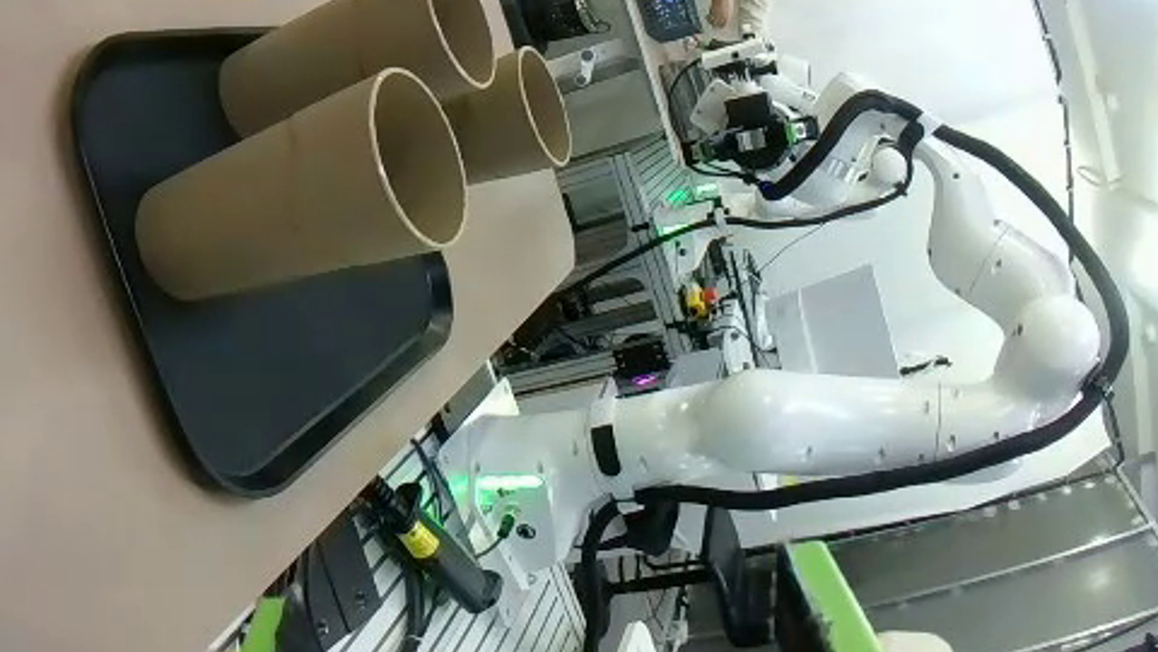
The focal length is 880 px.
The tall tan tumbler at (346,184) stays where it is. Does the tray at (266,373) need to move up or down in the image to get there?
up

Is the tall tan tumbler too wide for gripper fingers that max out at 9.5 cm? Write 1 for yes and 0 for no.
0

With the gripper camera fixed, should the tray at (266,373) be shifted right or left to centre it horizontally?
right

